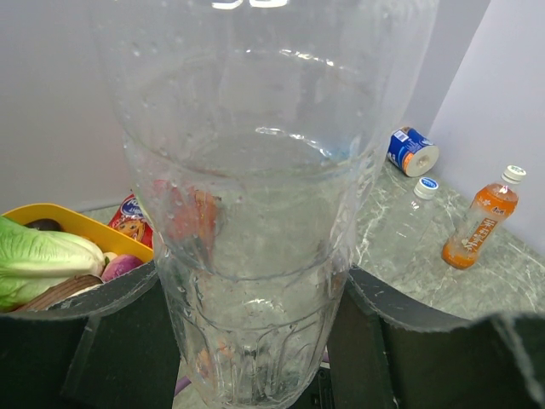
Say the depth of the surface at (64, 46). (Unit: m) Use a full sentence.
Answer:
Seen from the camera, the surface at (64, 46) lies at a depth of 0.495 m.
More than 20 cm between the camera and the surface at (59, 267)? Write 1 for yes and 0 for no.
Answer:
1
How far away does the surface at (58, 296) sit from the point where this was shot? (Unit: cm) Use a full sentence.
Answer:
Seen from the camera, the surface at (58, 296) lies at a depth of 34.8 cm.
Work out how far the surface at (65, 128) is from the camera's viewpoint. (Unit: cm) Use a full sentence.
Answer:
Seen from the camera, the surface at (65, 128) lies at a depth of 57.1 cm.
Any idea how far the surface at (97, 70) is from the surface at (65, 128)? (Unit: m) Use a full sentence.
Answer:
As the crow flies, the surface at (97, 70) to the surface at (65, 128) is 0.119 m.
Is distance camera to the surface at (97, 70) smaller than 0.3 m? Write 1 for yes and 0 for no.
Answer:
0
